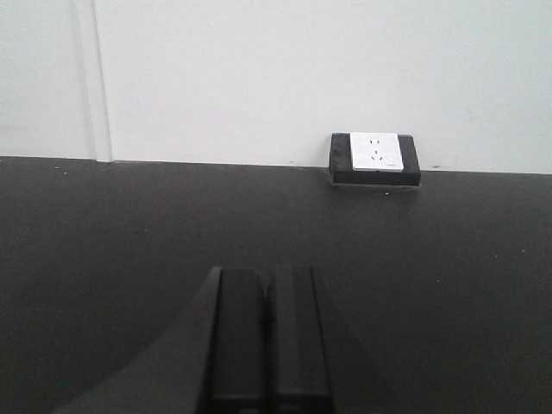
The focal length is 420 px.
Operator: Please compare point (20, 54) and point (293, 399) and say which is nearer to the camera.
Robot: Point (293, 399).
Operator: How far is point (284, 174) from where the picture was taken?
Robot: It's roughly 77.7 cm from the lens.
Operator: distance point (293, 399) and point (452, 159)
Robot: The distance is about 81.6 cm.
Operator: How distant is point (109, 185) from point (113, 247)?
Robot: Roughly 22.3 cm.
Operator: Less than 20 cm from the camera: is that where point (113, 247) is?
Robot: No.
Operator: Could you tell me how far apart point (300, 335) and point (284, 174) really are?
Robot: Looks like 69.3 cm.
Operator: Tell me: point (452, 159) or point (300, 335), which is nearer the camera?
Robot: That would be point (300, 335).
Operator: From the camera, how far is point (109, 185)?
Robot: 70.8 cm or so.
